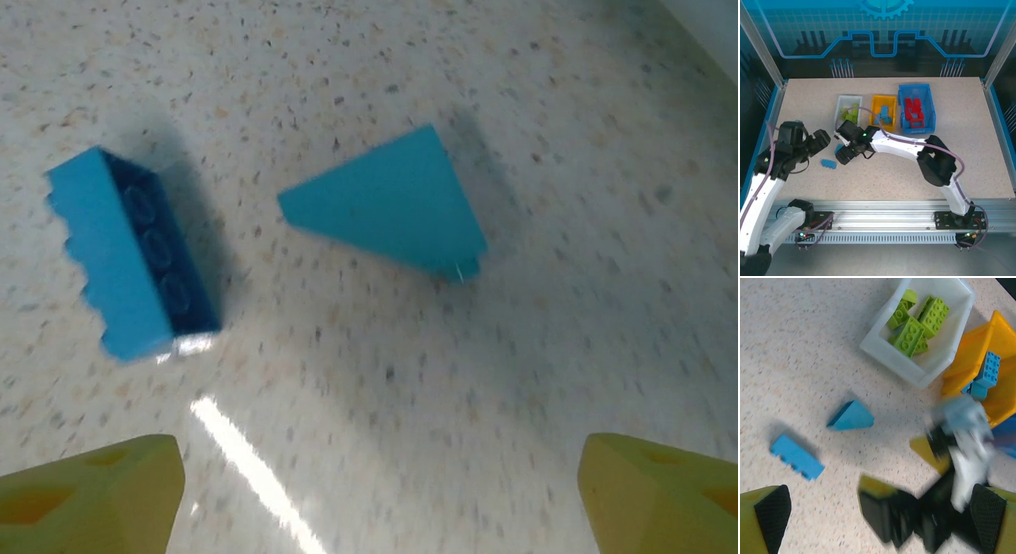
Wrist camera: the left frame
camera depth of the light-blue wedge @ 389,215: 13.0 cm
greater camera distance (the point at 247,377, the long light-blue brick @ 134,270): the point at 247,377
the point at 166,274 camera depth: 15.2 cm
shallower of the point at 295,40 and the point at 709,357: the point at 709,357
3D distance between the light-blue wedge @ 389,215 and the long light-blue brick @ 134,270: 7.6 cm
